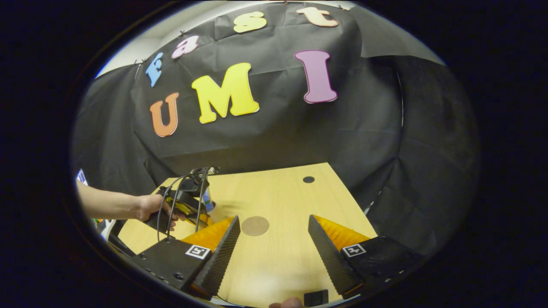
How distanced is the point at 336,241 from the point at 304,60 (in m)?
0.73

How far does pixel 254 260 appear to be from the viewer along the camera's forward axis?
0.919 feet

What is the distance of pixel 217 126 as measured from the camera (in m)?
0.69

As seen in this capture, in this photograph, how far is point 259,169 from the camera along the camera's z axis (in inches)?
31.18

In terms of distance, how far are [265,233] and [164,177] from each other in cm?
106.9

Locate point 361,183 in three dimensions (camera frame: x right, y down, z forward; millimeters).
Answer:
(587, 198, 778)

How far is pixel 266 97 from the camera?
0.60m

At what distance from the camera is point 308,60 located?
0.48 m

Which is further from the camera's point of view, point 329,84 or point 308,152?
point 308,152

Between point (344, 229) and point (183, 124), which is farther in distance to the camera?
point (183, 124)

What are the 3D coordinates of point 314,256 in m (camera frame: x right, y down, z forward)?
(0.109, 0.309, 0.269)

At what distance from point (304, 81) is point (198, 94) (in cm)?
57.7

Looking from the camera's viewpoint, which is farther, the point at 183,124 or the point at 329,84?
the point at 183,124

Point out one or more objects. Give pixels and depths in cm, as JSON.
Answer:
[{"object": "pale wooden tabletop", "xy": [278, 252], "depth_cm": 30.5}]

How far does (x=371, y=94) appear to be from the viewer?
1.708 ft

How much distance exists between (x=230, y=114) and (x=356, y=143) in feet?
2.30

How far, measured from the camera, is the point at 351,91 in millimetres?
535

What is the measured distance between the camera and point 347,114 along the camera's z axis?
59.8 centimetres
